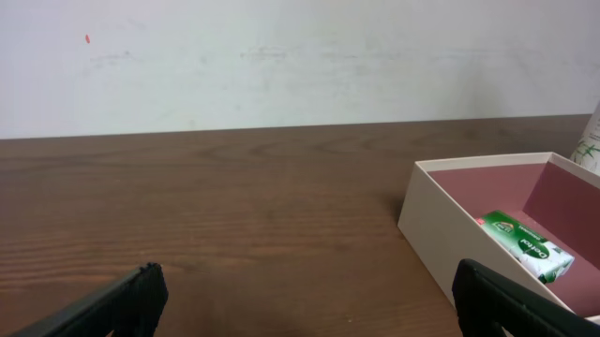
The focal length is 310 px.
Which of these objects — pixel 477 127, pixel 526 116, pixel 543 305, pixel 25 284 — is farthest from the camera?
pixel 526 116

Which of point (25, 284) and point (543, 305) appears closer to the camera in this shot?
point (543, 305)

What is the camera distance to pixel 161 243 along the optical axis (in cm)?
33.3

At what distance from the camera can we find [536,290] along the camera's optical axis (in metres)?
0.194

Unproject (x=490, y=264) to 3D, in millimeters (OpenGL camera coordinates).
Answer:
(143, -73, -229)

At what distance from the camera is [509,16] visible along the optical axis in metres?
0.574

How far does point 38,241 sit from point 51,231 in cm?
1.6

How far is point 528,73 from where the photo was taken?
2.127 ft

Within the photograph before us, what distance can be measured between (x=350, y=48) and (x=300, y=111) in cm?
14.7

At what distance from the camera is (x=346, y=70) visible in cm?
56.8

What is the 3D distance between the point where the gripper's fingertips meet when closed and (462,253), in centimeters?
21.9

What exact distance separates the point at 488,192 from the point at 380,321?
0.218 m

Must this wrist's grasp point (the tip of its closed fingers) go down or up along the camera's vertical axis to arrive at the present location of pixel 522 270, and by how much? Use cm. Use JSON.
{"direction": "down", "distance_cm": 3.4}

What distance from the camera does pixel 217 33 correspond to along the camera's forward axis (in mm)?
493

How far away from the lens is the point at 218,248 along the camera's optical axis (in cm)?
33.2

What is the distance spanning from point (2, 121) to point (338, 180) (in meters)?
0.560

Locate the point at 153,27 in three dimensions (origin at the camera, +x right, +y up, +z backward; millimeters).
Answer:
(-233, 220, -471)

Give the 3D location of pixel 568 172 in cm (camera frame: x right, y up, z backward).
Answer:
(30.0, -0.5, -33.9)

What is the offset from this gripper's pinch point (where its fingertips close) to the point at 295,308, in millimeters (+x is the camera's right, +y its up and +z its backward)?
(-5, -93, -180)

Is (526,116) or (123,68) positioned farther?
(526,116)

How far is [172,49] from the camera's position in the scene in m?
0.492

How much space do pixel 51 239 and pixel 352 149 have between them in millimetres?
438

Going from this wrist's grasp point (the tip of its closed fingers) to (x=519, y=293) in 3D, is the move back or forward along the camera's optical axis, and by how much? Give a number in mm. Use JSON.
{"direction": "back", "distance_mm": 22}

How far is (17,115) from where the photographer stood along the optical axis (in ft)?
1.635

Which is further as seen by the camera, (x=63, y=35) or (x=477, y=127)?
(x=477, y=127)

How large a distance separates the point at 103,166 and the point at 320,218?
33.9 centimetres

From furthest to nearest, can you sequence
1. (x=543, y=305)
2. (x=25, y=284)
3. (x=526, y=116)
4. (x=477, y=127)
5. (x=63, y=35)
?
(x=526, y=116)
(x=477, y=127)
(x=63, y=35)
(x=25, y=284)
(x=543, y=305)
